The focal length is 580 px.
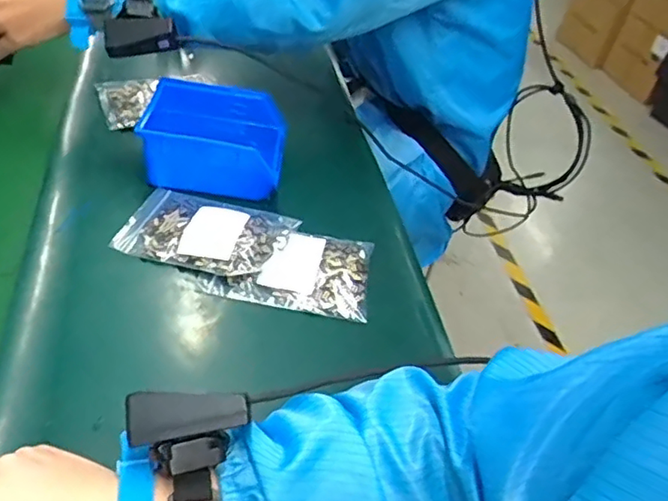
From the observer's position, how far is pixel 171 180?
57.4 cm

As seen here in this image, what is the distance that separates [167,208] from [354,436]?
1.053 feet

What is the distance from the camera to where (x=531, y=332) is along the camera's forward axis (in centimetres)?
154.4

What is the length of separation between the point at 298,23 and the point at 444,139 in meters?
0.39

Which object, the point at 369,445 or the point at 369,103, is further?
the point at 369,103

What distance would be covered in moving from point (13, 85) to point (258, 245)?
40.7 centimetres

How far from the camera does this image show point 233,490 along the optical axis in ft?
1.05

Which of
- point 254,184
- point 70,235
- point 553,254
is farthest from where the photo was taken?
point 553,254

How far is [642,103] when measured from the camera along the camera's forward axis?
7.124 ft

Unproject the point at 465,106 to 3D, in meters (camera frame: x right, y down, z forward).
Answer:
(0.193, -0.211, 0.864)

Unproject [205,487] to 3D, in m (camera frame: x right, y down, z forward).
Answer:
(-0.072, 0.133, 0.319)

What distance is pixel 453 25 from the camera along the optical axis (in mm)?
776

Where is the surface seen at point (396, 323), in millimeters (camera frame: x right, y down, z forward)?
(54, 63, 502)

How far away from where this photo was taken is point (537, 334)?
5.043 ft

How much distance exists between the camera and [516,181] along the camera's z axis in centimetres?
101.5

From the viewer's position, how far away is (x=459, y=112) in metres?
0.86

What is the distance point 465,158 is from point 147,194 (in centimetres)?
54.0

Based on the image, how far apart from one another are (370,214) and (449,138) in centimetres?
39.5

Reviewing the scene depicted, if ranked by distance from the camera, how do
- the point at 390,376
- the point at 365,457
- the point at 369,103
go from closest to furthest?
the point at 365,457 < the point at 390,376 < the point at 369,103

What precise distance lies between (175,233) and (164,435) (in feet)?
0.81

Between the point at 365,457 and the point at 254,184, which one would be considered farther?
the point at 254,184

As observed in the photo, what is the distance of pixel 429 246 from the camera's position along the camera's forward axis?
3.418 ft

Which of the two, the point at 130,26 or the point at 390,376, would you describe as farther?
the point at 130,26
